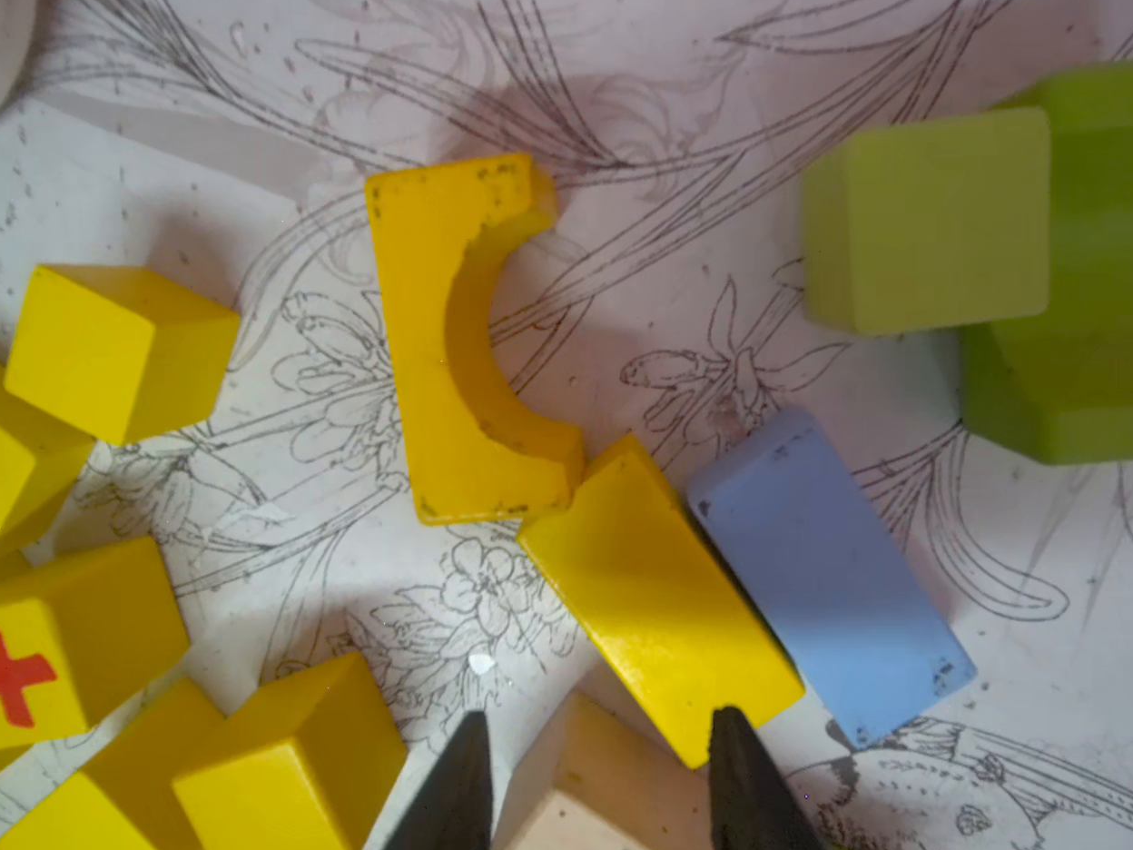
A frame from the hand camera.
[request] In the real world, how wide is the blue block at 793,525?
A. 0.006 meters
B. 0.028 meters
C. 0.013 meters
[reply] B. 0.028 meters
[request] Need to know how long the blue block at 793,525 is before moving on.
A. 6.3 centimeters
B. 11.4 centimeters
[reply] A. 6.3 centimeters
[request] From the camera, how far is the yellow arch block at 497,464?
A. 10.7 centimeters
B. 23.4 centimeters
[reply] A. 10.7 centimeters
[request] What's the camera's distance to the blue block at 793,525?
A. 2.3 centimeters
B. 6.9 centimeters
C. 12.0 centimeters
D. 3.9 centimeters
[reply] C. 12.0 centimeters
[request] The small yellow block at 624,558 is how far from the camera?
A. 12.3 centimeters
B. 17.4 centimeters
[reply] A. 12.3 centimeters
